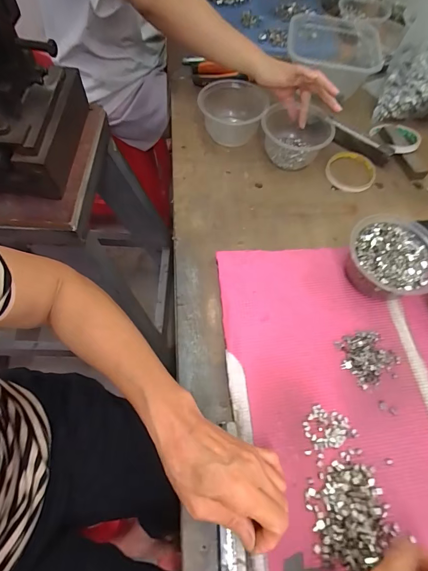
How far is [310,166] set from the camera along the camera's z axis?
1.822ft

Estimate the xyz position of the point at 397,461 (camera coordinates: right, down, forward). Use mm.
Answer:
(195, 186, 353)

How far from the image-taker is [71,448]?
515 millimetres

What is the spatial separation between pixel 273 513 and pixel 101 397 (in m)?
0.373

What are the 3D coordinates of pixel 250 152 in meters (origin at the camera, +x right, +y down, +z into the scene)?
(0.063, -0.228, 0.564)

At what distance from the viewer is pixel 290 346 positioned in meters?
0.408

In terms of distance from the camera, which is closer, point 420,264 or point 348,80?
point 420,264

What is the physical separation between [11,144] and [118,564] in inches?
23.96

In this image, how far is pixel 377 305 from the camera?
1.428 feet

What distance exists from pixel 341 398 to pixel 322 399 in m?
0.022

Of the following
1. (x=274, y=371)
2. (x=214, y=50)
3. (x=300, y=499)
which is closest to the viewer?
(x=300, y=499)

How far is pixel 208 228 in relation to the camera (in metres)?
0.492

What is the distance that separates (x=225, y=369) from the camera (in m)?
0.400

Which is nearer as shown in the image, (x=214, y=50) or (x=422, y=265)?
(x=422, y=265)

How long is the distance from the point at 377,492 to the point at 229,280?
0.280 meters

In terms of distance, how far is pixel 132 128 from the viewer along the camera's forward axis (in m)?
0.907

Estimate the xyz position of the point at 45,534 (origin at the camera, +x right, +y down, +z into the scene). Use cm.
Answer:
(-23.7, 34.9, 47.6)

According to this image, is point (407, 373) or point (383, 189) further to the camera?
point (383, 189)

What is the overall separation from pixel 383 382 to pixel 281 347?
12.4 centimetres

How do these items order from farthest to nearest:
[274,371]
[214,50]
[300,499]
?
1. [214,50]
2. [274,371]
3. [300,499]

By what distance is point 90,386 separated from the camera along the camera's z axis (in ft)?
1.858

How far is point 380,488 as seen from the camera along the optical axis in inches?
13.31

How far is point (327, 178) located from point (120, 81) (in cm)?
59.8
